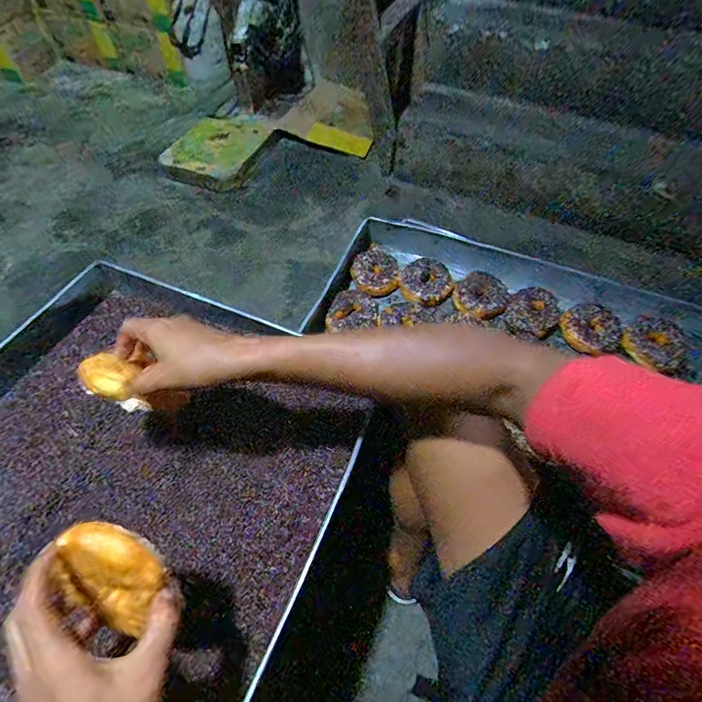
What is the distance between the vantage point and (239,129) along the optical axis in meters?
1.695

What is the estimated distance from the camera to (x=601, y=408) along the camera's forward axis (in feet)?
1.079

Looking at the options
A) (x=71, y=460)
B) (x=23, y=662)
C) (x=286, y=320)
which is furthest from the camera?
(x=286, y=320)

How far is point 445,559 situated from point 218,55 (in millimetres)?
1824

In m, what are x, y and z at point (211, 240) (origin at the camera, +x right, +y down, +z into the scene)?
(-0.447, -0.353, 1.331)

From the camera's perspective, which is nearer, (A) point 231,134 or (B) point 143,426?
(B) point 143,426

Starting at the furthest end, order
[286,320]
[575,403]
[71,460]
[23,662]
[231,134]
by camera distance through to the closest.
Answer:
[231,134] → [286,320] → [71,460] → [575,403] → [23,662]

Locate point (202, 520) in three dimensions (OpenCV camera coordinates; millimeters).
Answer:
(-166, 189, 465)

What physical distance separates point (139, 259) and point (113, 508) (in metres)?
1.131

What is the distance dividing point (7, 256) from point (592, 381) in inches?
67.00

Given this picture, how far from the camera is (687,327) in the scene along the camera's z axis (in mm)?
725

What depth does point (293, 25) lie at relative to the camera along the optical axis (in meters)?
1.424

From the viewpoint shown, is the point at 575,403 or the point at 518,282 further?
the point at 518,282

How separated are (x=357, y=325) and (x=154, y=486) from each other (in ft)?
1.365

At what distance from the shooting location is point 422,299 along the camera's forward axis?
802 millimetres

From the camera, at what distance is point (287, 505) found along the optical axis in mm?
475

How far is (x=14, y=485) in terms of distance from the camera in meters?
0.484

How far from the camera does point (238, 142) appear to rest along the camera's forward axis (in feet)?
5.729

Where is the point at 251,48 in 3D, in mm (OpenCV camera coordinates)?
(-377, -1139, 1570)

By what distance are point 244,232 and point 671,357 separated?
3.677 ft

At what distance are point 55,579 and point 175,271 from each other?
121.7cm

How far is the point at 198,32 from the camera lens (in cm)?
148.0

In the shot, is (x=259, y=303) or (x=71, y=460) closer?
(x=71, y=460)
